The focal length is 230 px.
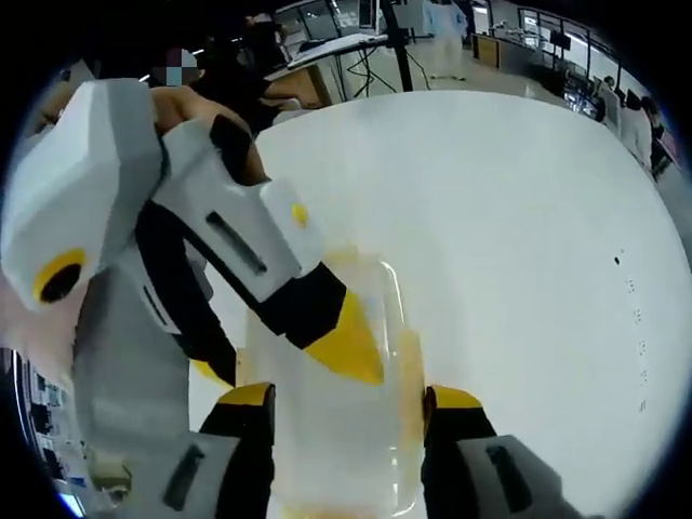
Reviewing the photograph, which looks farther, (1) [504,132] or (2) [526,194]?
(1) [504,132]

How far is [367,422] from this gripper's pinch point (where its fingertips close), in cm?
7.6

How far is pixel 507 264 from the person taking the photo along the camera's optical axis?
0.187 m

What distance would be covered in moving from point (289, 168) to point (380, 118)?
19.9cm

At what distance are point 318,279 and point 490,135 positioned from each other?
1.293 feet

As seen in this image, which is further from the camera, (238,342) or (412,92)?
(412,92)

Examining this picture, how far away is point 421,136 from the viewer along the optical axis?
0.985 ft

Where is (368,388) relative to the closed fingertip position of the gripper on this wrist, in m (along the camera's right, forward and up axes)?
(0.006, 0.049, -0.039)

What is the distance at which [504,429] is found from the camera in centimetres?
12.6

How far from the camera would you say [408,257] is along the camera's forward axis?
0.718 ft

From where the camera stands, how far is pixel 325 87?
5.080 ft

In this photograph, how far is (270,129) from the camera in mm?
464

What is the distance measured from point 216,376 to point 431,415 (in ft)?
0.399

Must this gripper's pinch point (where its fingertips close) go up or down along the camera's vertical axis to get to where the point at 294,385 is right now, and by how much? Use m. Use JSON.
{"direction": "down", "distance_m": 0.047}

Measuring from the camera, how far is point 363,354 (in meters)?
0.092

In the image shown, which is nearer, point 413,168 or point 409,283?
point 409,283

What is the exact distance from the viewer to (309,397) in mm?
185

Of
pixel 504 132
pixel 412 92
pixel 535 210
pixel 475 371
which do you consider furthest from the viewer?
pixel 412 92

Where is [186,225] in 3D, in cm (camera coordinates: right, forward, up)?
(-5.3, 6.0, 1.7)

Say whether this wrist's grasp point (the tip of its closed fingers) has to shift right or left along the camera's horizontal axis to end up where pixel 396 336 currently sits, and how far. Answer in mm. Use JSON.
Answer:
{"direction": "right", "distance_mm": 31}

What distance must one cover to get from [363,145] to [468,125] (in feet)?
0.642

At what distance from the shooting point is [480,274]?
19.2cm

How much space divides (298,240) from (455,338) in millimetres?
164

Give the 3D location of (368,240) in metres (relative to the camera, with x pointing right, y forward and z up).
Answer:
(0.022, 0.238, 0.038)

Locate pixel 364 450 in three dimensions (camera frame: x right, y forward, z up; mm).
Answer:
(15, 153, -147)

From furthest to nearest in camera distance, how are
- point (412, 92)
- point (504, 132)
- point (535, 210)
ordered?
point (412, 92) → point (504, 132) → point (535, 210)

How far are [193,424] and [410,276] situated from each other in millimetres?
319
